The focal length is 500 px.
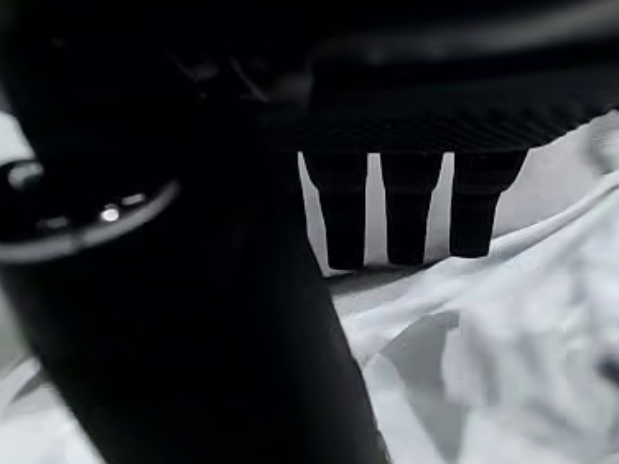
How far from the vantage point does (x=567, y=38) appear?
5.8cm

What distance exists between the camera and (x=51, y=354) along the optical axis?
64 millimetres

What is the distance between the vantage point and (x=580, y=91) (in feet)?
0.22

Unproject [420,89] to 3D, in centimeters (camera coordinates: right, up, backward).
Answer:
(1.4, 1.7, -6.3)

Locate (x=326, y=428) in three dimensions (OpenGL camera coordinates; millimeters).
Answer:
(3, -30, -74)

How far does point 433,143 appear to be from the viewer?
80mm

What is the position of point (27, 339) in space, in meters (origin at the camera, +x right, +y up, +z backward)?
(-0.035, -0.014, -0.065)

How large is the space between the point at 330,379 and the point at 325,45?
0.150ft

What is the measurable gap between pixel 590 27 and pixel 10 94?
0.07 meters

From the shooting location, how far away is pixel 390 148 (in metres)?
0.08

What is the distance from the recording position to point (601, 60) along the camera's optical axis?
0.06 meters

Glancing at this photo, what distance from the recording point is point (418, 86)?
6.3 centimetres

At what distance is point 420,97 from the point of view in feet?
0.21

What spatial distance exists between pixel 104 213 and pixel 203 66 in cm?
2.0

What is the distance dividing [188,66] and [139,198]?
0.052 feet

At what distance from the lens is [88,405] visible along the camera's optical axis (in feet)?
0.22

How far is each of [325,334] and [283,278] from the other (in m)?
0.01
